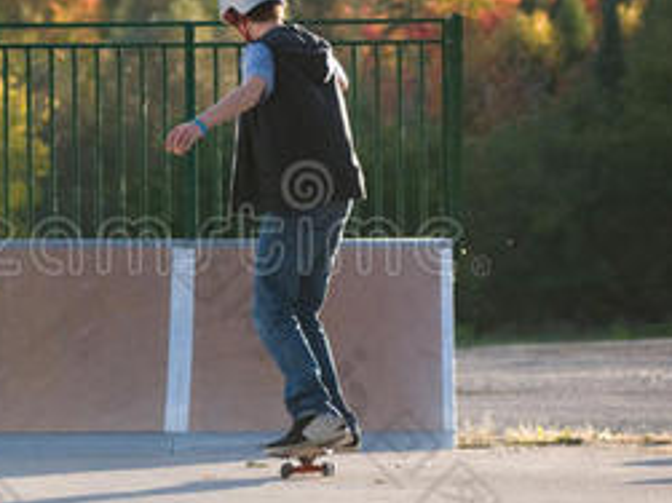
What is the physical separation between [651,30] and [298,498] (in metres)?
56.3

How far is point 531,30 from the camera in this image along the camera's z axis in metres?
76.8

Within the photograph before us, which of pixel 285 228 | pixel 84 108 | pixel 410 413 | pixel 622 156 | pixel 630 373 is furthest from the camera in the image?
pixel 622 156

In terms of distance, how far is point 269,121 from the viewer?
31.3ft

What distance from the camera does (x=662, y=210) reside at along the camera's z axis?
195 ft

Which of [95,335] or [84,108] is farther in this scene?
[84,108]

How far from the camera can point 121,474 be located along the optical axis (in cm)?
1012

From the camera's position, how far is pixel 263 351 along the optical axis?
11921mm

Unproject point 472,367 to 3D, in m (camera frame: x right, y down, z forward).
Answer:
(1.98, 1.69, 29.61)

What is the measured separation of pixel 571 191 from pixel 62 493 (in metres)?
51.2

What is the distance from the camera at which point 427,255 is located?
39.6 ft

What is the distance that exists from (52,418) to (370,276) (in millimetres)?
2077

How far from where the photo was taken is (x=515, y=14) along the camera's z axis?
78.8 m

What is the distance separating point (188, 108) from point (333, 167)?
2999 mm

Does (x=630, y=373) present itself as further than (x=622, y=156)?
No

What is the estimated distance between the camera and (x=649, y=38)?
6339 cm

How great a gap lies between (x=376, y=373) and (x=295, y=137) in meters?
2.68

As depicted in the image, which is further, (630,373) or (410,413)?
(630,373)

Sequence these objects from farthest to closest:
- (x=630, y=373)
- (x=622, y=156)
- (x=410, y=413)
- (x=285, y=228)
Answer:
(x=622, y=156) → (x=630, y=373) → (x=410, y=413) → (x=285, y=228)

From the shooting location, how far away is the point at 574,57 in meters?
76.3

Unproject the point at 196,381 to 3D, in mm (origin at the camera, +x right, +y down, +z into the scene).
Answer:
(-816, 762, 11823)

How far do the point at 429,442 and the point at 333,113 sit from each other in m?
2.63

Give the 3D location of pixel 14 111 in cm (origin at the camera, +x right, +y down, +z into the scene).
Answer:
(-846, -371, 5272)
